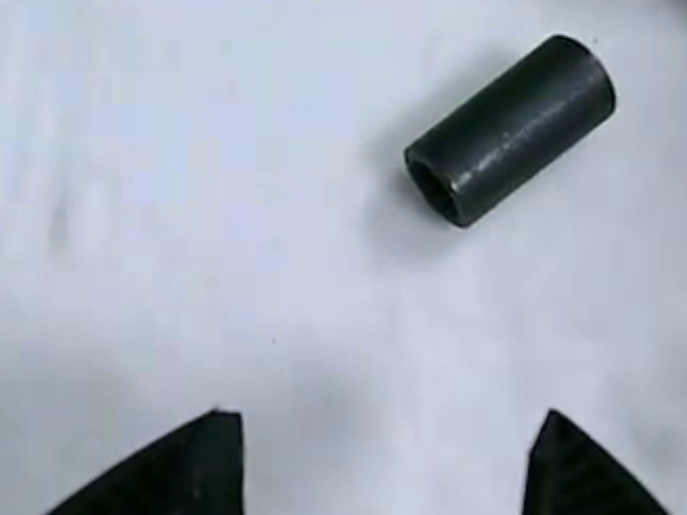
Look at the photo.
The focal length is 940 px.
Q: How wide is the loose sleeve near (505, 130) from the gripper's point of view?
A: about 0.017 m
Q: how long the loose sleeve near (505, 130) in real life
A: about 0.038 m
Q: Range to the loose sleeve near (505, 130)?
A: about 0.163 m
